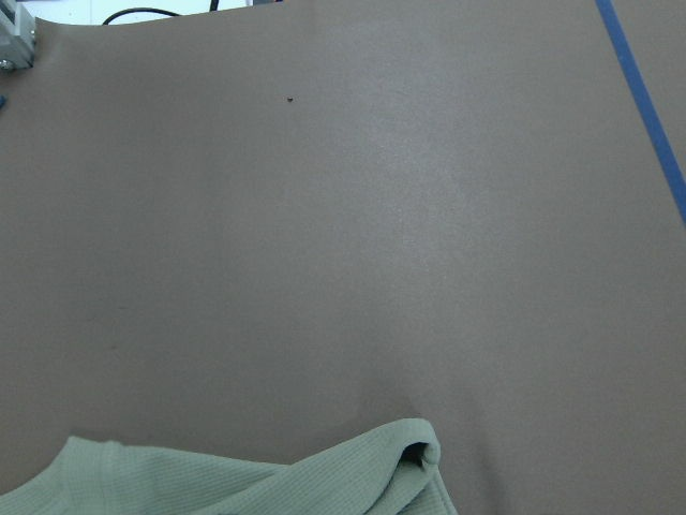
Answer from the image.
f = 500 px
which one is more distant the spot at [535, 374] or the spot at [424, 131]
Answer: The spot at [424, 131]
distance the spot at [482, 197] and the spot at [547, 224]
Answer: ~1.5 inches
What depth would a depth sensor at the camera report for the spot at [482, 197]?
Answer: ~11.3 inches
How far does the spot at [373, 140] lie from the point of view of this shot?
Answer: ~11.8 inches
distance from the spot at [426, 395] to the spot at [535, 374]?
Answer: ~2.3 inches
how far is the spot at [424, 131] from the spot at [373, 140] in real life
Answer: ~1.3 inches
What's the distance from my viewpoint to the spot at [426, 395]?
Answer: ~9.9 inches
